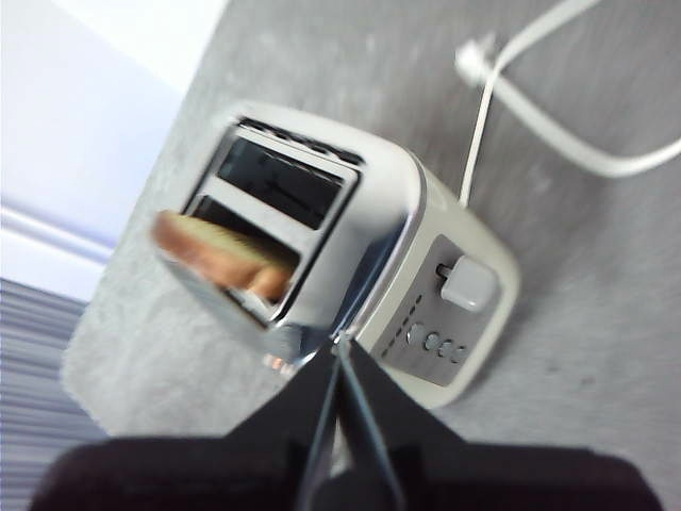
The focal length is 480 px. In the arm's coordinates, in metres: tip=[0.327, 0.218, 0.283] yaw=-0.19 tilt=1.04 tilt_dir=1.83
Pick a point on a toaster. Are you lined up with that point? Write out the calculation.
Toaster: pixel (400, 272)
Spot straight below the gripper: (586, 457)
Error right in the picture ≈ -0.037 m
Error up in the picture ≈ 0.077 m
Picture right, in the arm's axes = (cos(yaw), sin(yaw)) = (cos(-0.19), sin(-0.19)) = (0.982, -0.189)
Picture up, in the arm's axes = (-sin(yaw), cos(yaw)) = (0.189, 0.982)
Move = error right × picture right + error up × picture up = -0.037 × (0.982, -0.189) + 0.077 × (0.189, 0.982) = (-0.022, 0.083) m
Goal = tip + move = (0.327, 0.218) + (-0.022, 0.083) = (0.305, 0.301) m
Length of the move = √((-0.022)² + 0.083²) = 0.086 m
Lined up (within 0.02 m)? 0.086 ≥ 0.02, so no
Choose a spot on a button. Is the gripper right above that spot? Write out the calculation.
Button: pixel (469, 287)
Spot straight below the gripper: (586, 457)
Error right in the picture ≈ -0.010 m
Error up in the picture ≈ 0.071 m
Picture right, in the arm's axes = (cos(yaw), sin(yaw)) = (cos(-0.19), sin(-0.19)) = (0.982, -0.189)
Picture up, in the arm's axes = (-sin(yaw), cos(yaw)) = (0.189, 0.982)
Move = error right × picture right + error up × picture up = -0.010 × (0.982, -0.189) + 0.071 × (0.189, 0.982) = (0.004, 0.072) m
Goal = tip + move = (0.327, 0.218) + (0.004, 0.072) = (0.331, 0.290) m
Length of the move = √(0.004² + 0.072²) = 0.072 m
Lined up (within 0.02 m)? 0.072 ≥ 0.02, so no
